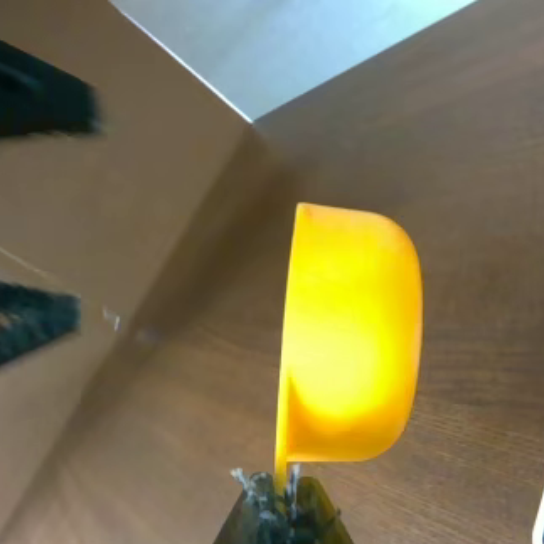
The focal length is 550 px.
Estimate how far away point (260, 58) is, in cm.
80.8
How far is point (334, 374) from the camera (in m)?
0.096
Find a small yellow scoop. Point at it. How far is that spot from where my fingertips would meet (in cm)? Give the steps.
Where the fingertips would meet: pixel (290, 503), depth ≈ 9.5 cm
Small yellow scoop: pixel (354, 293), depth ≈ 9.7 cm
Ahead = object depth − fingertip depth = 9.7 − 9.5 = 0.2 cm
Right of the fingertips ≈ 1.1 cm
Down from the fingertips ≈ -3.6 cm
Total distance = √(ahead² + right² + down²) = √(0.2² + 1.1² + (-3.6)²) = 3.8 cm
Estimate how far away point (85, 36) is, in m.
0.822
